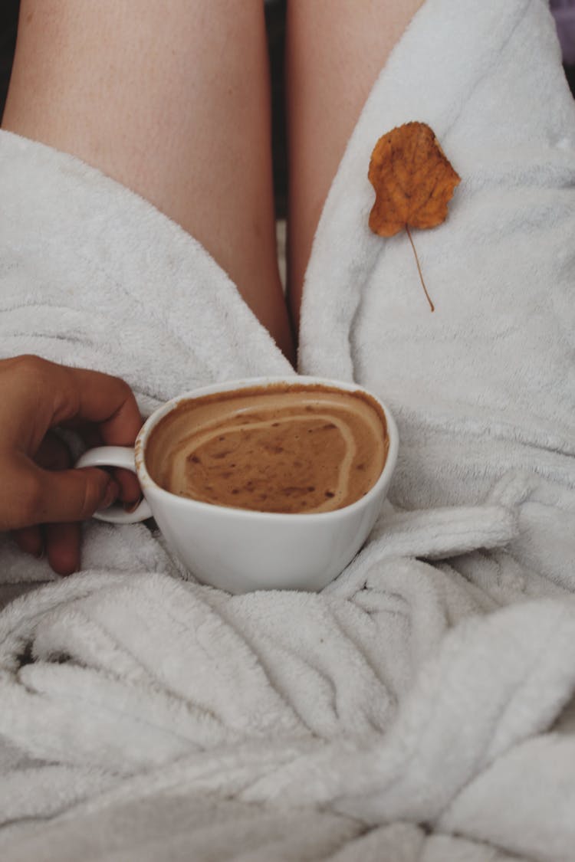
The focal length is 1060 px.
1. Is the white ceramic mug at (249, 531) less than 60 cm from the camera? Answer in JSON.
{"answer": true}
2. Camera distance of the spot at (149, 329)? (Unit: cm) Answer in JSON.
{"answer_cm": 50.6}
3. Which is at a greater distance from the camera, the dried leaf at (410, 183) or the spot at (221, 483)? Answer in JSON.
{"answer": "dried leaf at (410, 183)"}
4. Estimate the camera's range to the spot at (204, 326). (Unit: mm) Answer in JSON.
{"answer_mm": 511}
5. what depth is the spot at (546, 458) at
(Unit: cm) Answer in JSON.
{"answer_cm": 48.9}
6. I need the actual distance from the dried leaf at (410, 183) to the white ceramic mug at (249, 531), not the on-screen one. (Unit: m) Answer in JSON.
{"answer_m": 0.217}
